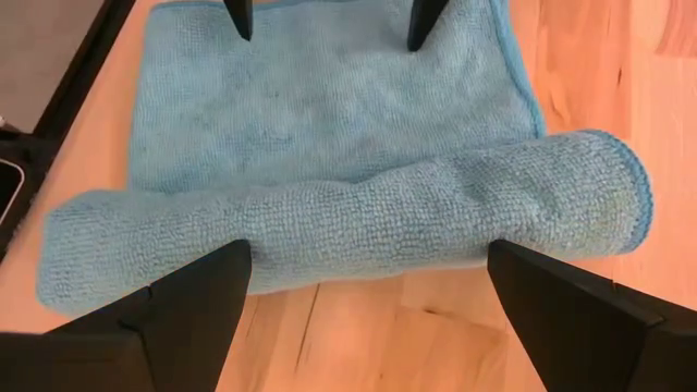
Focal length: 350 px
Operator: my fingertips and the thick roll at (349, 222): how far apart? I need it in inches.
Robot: 0.6 inches.
